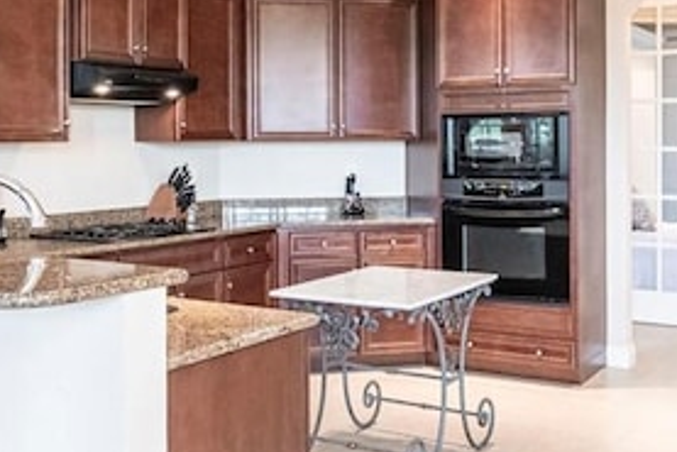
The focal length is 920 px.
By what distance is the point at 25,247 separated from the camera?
4164 mm

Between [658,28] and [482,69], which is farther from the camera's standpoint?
[658,28]

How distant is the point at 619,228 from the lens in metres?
5.62

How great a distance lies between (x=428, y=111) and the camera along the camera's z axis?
18.6ft

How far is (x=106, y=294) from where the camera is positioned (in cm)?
172

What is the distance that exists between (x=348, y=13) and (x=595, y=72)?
1525 millimetres

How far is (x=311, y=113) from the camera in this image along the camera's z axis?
18.5ft

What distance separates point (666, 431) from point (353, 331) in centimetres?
170

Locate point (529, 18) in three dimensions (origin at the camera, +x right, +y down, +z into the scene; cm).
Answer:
(108, -118, 510)

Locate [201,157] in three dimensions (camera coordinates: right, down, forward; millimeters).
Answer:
(-856, -435, 5740)

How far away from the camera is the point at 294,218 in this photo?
5889 mm

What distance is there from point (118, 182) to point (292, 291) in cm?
177

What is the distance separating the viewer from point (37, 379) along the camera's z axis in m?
1.95

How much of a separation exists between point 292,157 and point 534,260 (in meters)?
1.71

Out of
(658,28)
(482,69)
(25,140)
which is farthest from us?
(658,28)

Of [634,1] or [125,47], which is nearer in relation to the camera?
[125,47]

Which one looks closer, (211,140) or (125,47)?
(125,47)

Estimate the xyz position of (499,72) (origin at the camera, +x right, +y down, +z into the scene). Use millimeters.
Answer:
(926, -888, 5219)

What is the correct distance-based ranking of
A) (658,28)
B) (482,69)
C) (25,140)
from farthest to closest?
(658,28) > (482,69) > (25,140)

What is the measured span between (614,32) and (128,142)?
296 cm

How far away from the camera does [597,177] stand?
5.38 m

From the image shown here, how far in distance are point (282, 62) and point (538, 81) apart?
5.10 feet

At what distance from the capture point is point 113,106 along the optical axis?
5.04 m
